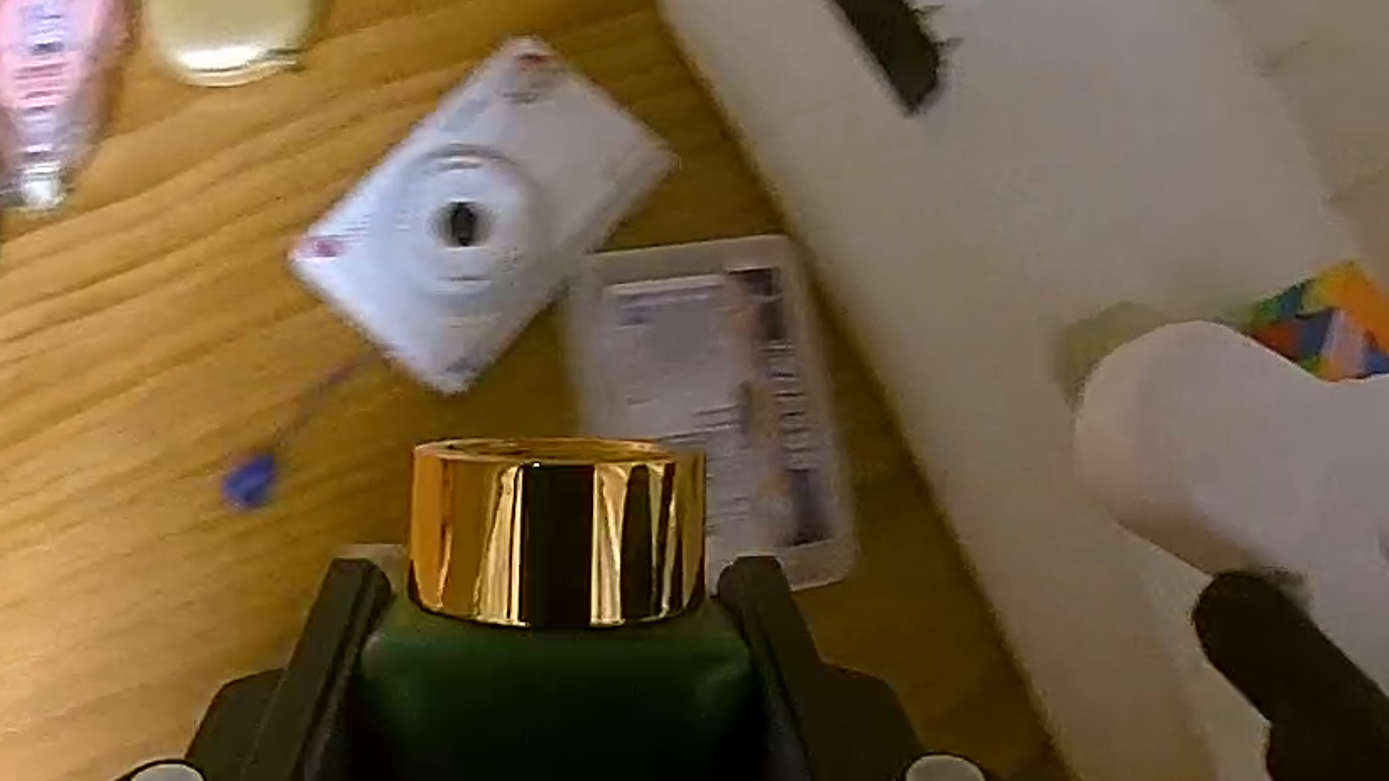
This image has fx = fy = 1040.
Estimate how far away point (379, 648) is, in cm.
9.1
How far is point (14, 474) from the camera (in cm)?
25.6
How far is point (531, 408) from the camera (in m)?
0.274
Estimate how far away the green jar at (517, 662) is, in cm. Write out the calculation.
Physical size ≈ 3.6 cm
Edge pixels: (359, 662), (749, 662)
Size in pixels = 749 - 359 = 390 px
Depth = focal length · physical size / size in pixels = 1040 · 3.6 / 390 = 9.6 cm
